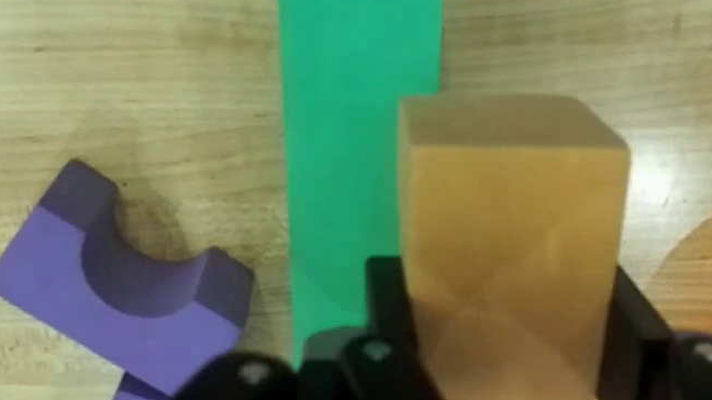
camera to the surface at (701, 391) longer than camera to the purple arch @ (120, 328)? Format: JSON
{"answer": false}

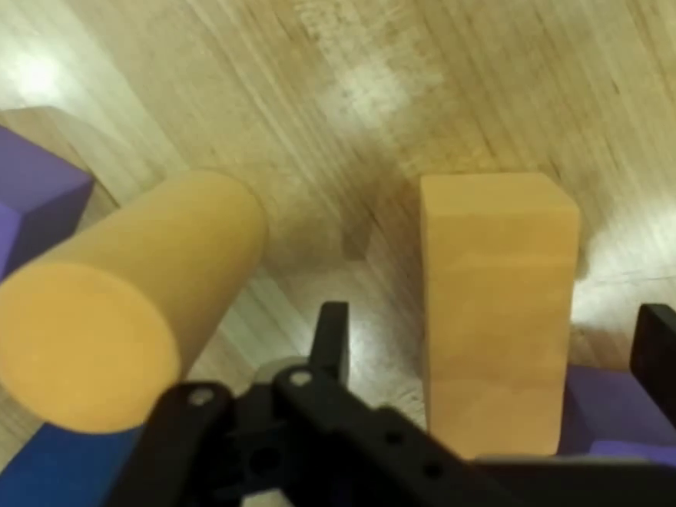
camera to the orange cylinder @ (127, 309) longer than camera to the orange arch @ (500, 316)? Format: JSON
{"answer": false}

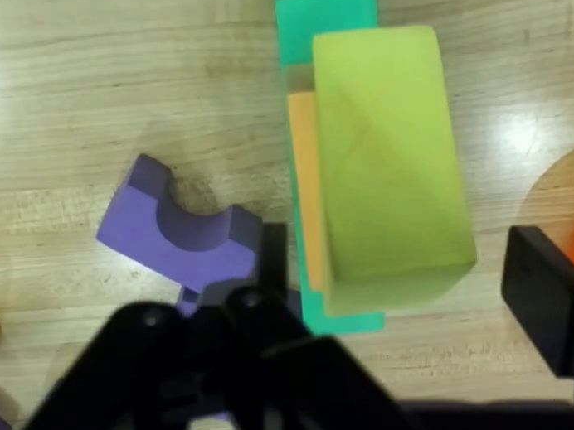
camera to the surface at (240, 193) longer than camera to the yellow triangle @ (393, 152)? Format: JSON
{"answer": true}

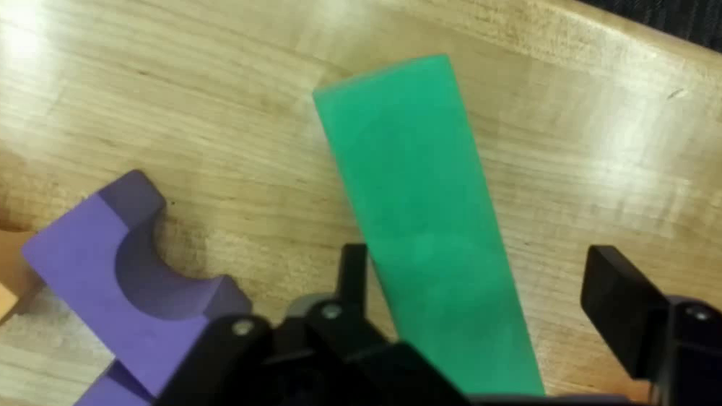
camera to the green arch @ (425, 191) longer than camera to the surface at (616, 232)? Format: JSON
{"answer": false}

